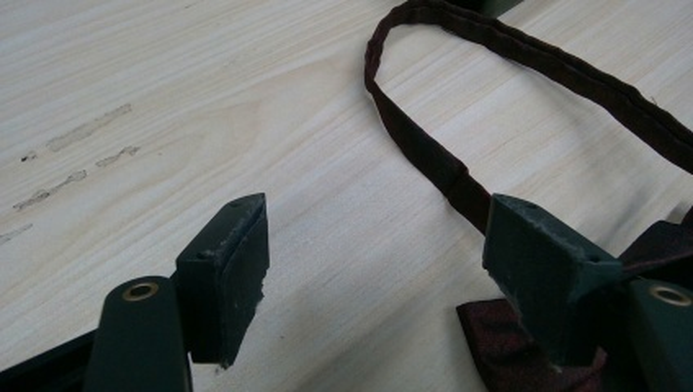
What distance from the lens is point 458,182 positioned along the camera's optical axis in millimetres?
143

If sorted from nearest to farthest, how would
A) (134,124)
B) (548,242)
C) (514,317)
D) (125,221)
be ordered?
(548,242) < (514,317) < (125,221) < (134,124)

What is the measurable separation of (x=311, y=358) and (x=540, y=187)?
0.114 meters

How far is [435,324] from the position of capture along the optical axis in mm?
123

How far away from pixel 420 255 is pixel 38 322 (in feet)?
0.453

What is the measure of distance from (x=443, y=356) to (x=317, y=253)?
0.056 metres

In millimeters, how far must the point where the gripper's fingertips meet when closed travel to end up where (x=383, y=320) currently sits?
38

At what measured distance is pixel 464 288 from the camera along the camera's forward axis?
0.422ft

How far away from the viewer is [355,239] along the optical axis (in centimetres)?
13.8

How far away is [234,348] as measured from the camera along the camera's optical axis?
0.245 feet

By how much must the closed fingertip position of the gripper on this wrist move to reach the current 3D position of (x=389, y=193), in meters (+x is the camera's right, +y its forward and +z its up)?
(0.008, 0.034, 0.009)

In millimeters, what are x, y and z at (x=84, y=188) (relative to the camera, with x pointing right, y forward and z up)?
(-111, 149, 3)

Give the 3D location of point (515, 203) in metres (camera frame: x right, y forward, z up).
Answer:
(0.042, 0.089, -0.002)

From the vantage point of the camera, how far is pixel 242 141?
0.160 m

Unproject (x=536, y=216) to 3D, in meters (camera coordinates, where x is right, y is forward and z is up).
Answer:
(0.044, 0.082, -0.005)

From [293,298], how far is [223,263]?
6.3 cm

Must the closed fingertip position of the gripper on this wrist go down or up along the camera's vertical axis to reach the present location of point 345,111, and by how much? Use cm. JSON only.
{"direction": "up", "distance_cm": 4.7}

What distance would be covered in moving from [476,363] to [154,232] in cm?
12.7

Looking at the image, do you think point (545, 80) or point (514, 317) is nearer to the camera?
point (514, 317)

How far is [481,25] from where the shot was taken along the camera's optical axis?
187 millimetres

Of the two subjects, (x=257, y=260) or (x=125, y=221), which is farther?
(x=125, y=221)

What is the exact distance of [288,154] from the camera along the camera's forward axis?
0.514 feet

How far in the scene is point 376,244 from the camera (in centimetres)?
13.7

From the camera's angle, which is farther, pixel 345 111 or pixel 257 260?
pixel 345 111

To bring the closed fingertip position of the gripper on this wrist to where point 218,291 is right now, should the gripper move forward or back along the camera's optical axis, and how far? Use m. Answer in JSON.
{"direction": "back", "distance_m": 0.046}

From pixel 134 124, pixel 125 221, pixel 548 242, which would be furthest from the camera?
pixel 134 124

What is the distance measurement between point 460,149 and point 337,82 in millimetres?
69
